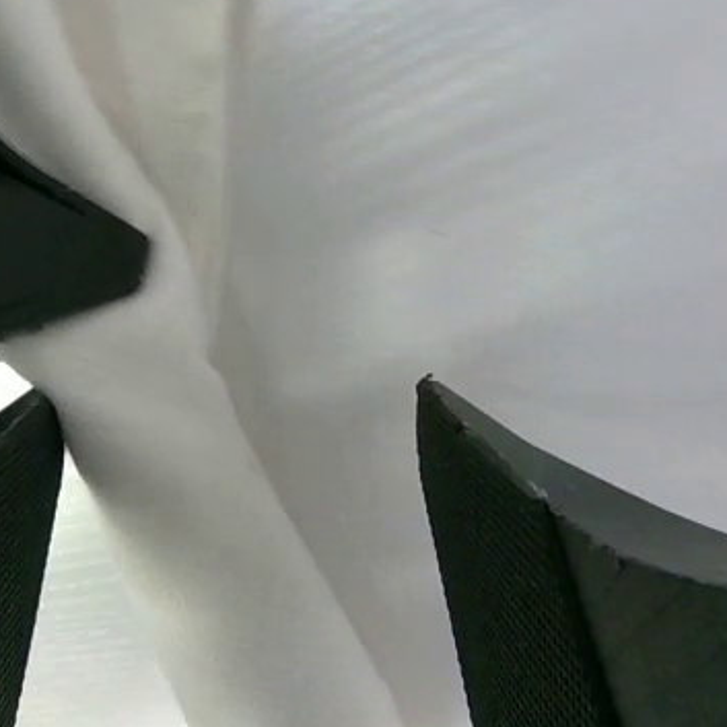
the napkin at x=171, y=406 lateral side	left
depth reading for the napkin at x=171, y=406	0.17 metres
